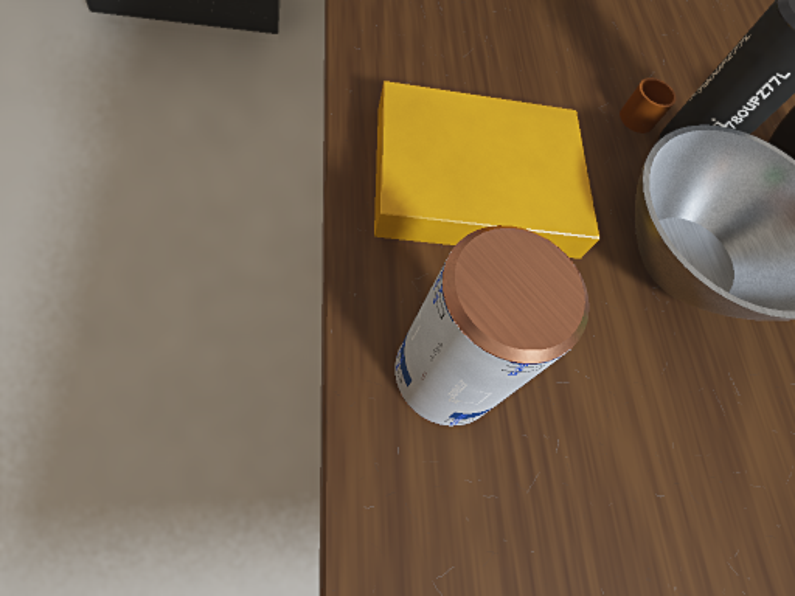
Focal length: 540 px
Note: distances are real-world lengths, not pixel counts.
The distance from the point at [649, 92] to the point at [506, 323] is 351 mm.
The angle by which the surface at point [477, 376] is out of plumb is 0 degrees.
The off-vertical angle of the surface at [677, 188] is 35 degrees.
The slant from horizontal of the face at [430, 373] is 90 degrees.
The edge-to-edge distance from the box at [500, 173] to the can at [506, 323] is 62 mm.
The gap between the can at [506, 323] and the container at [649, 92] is 254 mm.
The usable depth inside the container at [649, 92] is 28 mm.
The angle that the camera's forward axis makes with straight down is 28 degrees.
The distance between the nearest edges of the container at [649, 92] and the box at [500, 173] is 66 mm.
